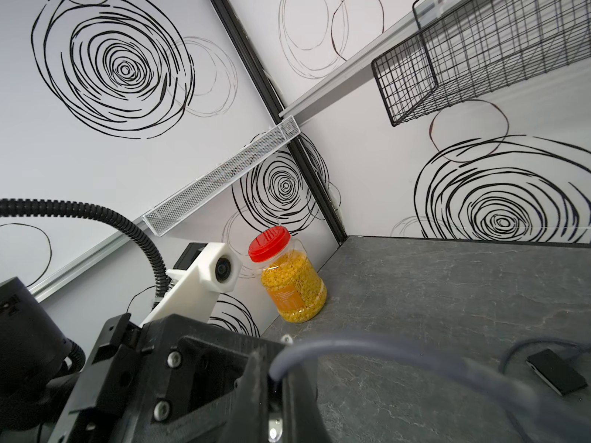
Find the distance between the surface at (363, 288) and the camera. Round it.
approx. 60 centimeters
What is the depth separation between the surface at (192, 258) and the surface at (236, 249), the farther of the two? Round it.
approx. 49 centimeters
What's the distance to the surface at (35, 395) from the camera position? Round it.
approx. 14 centimeters
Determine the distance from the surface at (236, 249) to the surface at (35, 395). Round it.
approx. 55 centimeters
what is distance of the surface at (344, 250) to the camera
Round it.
approx. 78 centimeters
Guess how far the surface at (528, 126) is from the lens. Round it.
approx. 44 centimeters
